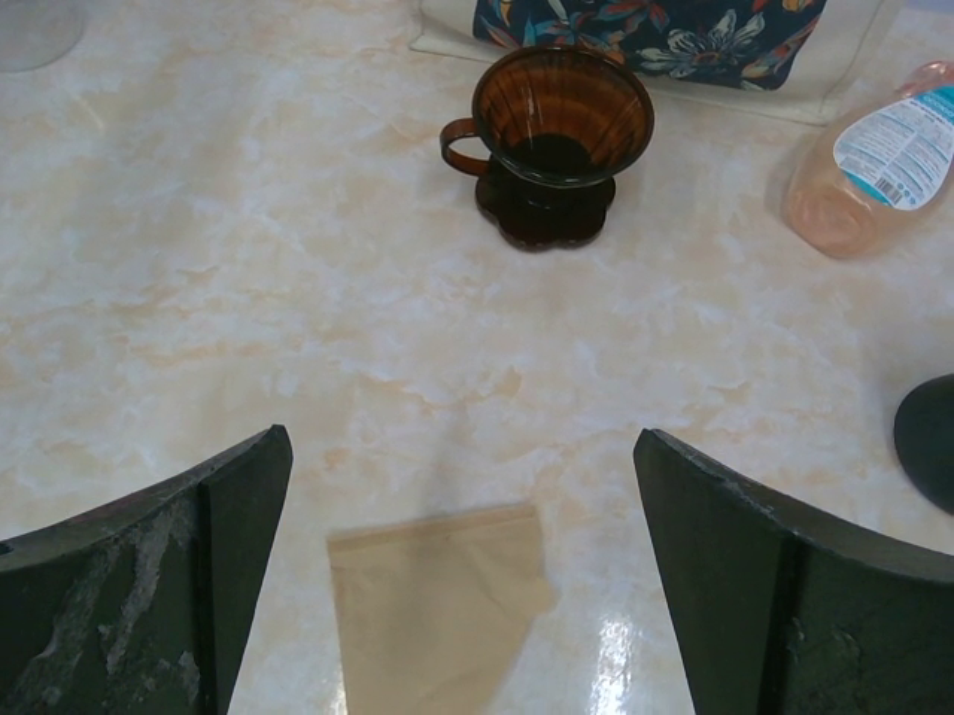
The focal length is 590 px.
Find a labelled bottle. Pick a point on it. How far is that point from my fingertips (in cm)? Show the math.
Where the fingertips would meet: pixel (462, 441), depth ≈ 14.9 cm
Labelled bottle: pixel (875, 172), depth ≈ 36.5 cm
Forward = object depth - fingertip depth = 36.5 - 14.9 = 21.6 cm
Right of the fingertips ≈ 25.6 cm
Down from the fingertips ≈ -14.1 cm
Straight-line distance = √(forward² + right² + down²) = √(21.6² + 25.6² + (-14.1)²) = 36.3 cm
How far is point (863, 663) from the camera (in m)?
0.065
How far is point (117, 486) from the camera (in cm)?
32.7
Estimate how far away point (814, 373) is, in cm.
36.8
